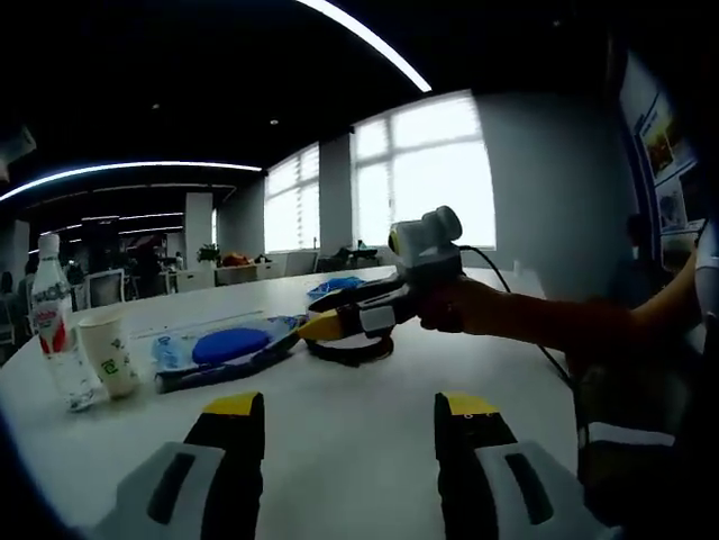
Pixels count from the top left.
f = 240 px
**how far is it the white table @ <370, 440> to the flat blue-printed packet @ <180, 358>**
Straight line: 9.1 inches.

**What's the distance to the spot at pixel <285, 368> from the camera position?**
Depth: 10.2 inches.

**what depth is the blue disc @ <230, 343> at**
Somewhere near 10.9 inches.

